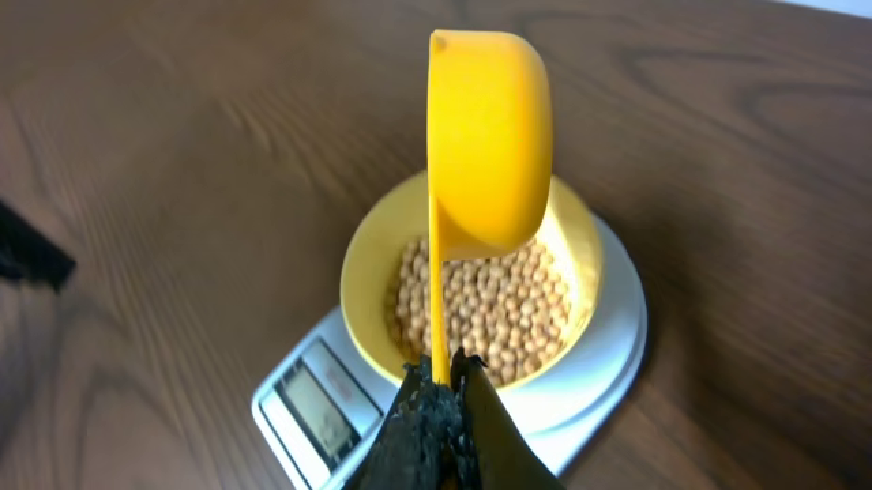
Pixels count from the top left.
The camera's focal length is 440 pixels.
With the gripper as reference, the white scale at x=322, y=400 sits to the left.
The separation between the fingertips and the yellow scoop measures 7.1 cm.
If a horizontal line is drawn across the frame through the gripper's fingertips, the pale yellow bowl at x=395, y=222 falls above it.
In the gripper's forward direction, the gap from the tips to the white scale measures 11.7 cm.
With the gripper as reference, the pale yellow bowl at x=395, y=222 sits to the left.
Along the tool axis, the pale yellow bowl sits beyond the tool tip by 14.7 cm.
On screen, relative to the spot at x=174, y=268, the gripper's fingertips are lower.
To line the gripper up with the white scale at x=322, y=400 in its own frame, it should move 6.3 cm to the left and 11.4 cm down.
